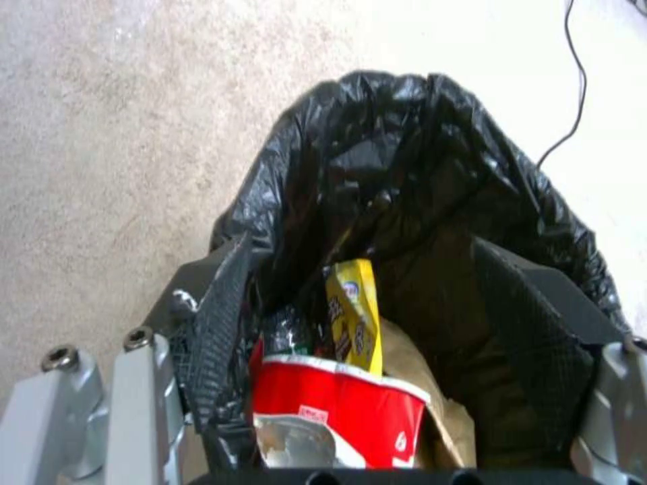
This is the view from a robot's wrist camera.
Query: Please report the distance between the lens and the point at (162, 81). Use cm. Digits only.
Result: 43.8
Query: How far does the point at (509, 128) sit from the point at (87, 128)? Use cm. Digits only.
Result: 78.3
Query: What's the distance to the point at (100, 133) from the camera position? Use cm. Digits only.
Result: 38.3
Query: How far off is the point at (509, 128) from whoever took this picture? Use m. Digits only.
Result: 0.739
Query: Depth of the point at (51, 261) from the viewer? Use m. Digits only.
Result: 0.322
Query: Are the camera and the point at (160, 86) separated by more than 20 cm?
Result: yes
